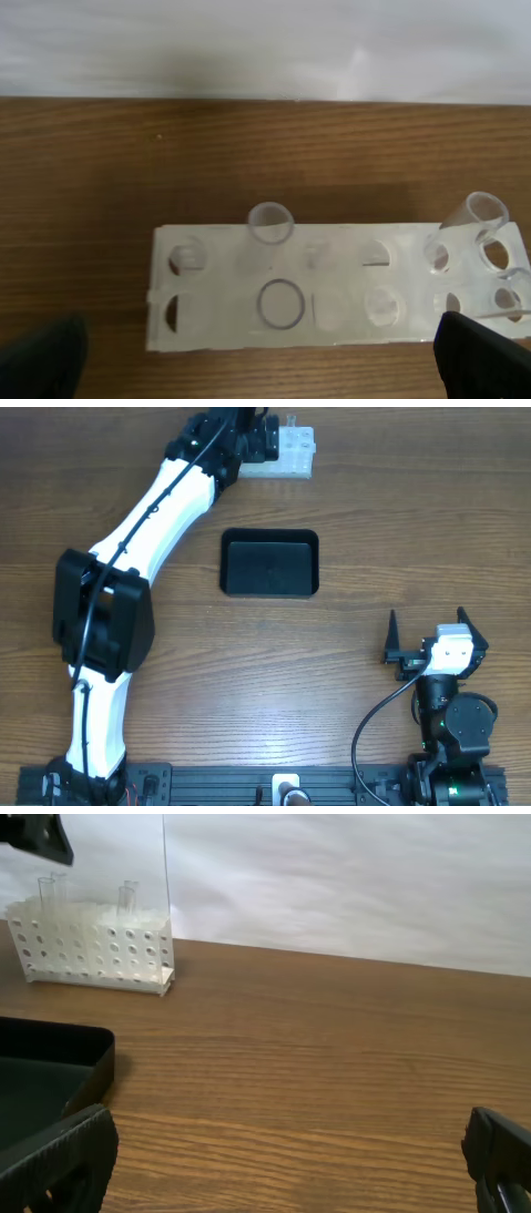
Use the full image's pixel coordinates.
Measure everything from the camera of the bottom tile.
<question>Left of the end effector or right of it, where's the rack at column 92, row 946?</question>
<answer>Looks like left.</answer>
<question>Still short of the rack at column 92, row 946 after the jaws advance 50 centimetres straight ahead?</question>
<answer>no</answer>
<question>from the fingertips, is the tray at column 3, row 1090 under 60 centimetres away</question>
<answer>yes</answer>
